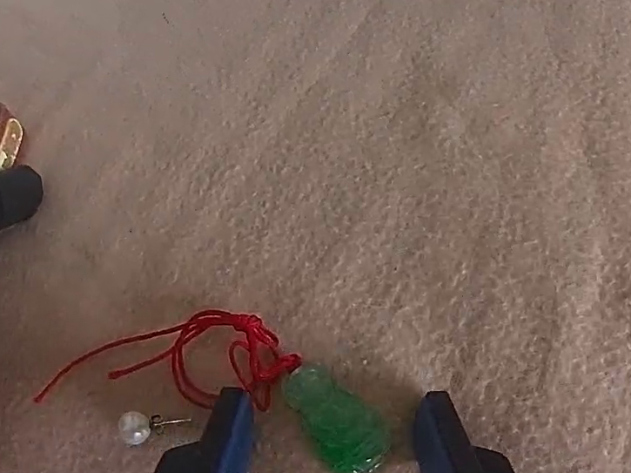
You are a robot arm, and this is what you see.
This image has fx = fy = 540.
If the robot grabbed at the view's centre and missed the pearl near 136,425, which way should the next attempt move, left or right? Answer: Left.
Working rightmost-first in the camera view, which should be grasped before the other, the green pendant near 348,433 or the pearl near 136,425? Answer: The green pendant.
